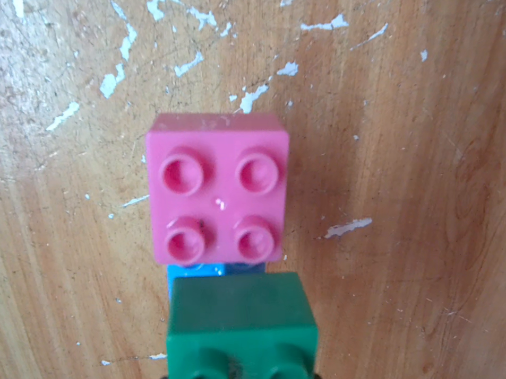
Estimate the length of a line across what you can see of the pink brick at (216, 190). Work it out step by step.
True size: about 3.2 cm
Edges: (149, 190), (286, 190)
Size in the image = 286 - 149 = 137 px
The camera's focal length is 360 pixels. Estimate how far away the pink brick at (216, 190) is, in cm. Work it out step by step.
Depth = focal length * true size / size in the image = 360 * 3.2 / 137 = 8.4 cm
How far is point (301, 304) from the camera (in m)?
0.081
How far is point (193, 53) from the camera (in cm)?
16.2
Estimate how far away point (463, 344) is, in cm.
25.5
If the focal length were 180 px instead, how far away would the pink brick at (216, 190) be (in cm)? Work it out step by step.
Depth = focal length * true size / size in the image = 180 * 3.2 / 137 = 4.2 cm
